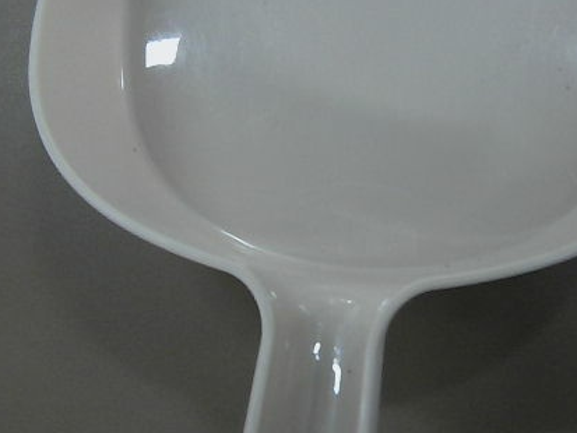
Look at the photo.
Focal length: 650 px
What is the Euclidean distance between the spot at pixel (570, 0) and the spot at pixel (151, 6) in cm? Tell me briefly.
16.5 centimeters or so.
Tell me how far into the scene the spot at pixel (363, 245) sits, measured from the camera. (Unit: cm) Tell me briefly.
Estimated at 22.9 centimeters.
From the spot at pixel (363, 245), how far is the spot at pixel (210, 347) in cm? Tell me briefly.
Estimated: 6.5 centimeters.
Work out how far the spot at pixel (285, 13) is from the camera's viewpoint. (Unit: cm) Tell me briefly.
Roughly 25.5 centimeters.
How much distance lies between the spot at pixel (319, 166) and the spot at pixel (285, 13), point to point in cm? Tell me briefly.
Just about 6.5 centimeters.
Depth to the spot at pixel (151, 6), please. (Unit: cm) Tell me briefly.
26.6 centimeters or so.
How much distance separates the camera from the spot at pixel (319, 166) in cm? Answer in a sentence.
The spot at pixel (319, 166) sits about 23.9 centimeters away.
